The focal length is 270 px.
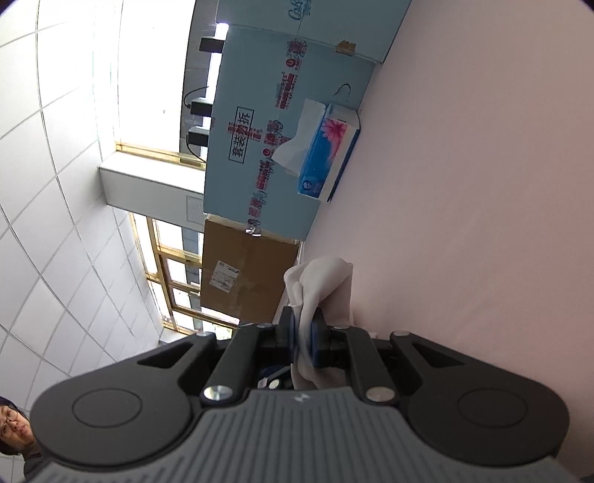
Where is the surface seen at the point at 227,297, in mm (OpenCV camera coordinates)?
(-256, 185, 958)

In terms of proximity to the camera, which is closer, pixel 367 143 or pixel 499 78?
pixel 499 78

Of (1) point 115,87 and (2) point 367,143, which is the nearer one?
(2) point 367,143

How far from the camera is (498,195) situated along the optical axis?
9.4 centimetres

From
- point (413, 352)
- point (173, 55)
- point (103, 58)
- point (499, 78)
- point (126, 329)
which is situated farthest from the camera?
point (126, 329)

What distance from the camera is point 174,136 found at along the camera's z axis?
3.006 m

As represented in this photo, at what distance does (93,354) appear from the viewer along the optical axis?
2.610 meters

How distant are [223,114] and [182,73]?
3.181 metres

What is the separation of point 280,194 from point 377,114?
34.3cm

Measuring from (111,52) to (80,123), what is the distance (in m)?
0.758

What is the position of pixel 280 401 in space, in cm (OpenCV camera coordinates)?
(-0.4, 3.3, 5.2)

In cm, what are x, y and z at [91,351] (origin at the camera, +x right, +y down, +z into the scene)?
(-262.4, 132.4, 256.0)

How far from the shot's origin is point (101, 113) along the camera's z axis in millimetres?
1956

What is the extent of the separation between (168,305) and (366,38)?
5148 mm

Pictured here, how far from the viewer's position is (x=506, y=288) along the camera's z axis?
8.0 cm

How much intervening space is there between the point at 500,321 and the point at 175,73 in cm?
368.8

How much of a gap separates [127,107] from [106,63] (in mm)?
699

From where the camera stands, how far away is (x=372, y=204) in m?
0.266

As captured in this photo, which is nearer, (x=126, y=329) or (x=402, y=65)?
(x=402, y=65)

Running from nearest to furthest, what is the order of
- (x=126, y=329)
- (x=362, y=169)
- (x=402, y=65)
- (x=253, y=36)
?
(x=402, y=65), (x=362, y=169), (x=253, y=36), (x=126, y=329)

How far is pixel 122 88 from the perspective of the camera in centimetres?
210.7

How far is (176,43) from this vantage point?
2.356 meters

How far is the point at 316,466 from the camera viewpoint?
36 millimetres
